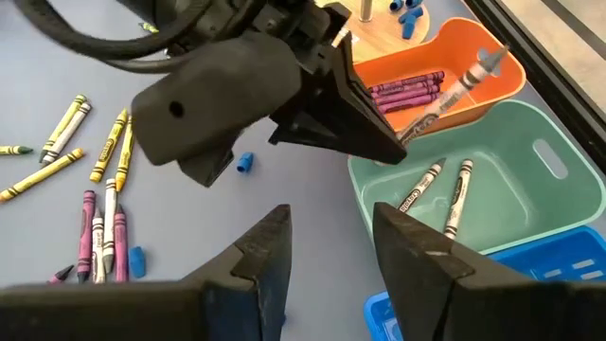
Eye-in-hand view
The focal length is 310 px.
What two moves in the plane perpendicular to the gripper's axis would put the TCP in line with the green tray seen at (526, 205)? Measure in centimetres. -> To line the gripper up with the green tray seen at (526, 205) in its own frame, it should move 17.4 cm to the right and 6.0 cm down.
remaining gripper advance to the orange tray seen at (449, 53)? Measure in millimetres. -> Approximately 239 mm.
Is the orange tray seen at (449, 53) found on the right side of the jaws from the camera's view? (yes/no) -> Yes.
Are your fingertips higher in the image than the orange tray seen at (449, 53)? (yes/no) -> No.
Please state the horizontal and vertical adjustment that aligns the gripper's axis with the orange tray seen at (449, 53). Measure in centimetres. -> You'd move 14.0 cm to the right and 5.6 cm up.
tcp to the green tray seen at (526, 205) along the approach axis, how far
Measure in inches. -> Around 5.1 in forward.
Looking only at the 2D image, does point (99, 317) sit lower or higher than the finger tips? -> Point (99, 317) is lower in the 2D image.
